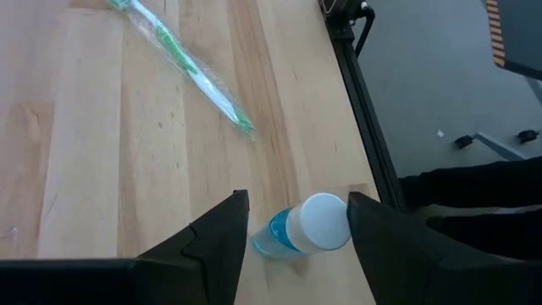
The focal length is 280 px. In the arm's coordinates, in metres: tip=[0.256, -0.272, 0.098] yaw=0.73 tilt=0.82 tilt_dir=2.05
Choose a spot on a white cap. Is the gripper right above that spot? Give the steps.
White cap: pixel (318, 230)
Going straight down, the gripper lands at: (298, 203)
Gap right in the image ≈ 0.007 m
Gap up in the image ≈ -0.010 m
Image right, in the arm's axes = (cos(yaw), sin(yaw)) = (cos(0.73), sin(0.73)) = (0.745, 0.667)
Image up, in the arm's axes = (-sin(yaw), cos(yaw)) = (-0.667, 0.745)
Move = gap right × image right + gap up × image up = 0.007 × (0.745, 0.667) + (-0.010) × (-0.667, 0.745) = (0.012, -0.003) m
Goal = tip + move = (0.256, -0.272) + (0.012, -0.003) = (0.268, -0.275) m
Distance to move = √(0.012² + (-0.003)²) = 0.012 m
Lined up (within 0.02 m)? 0.012 < 0.02, so yes
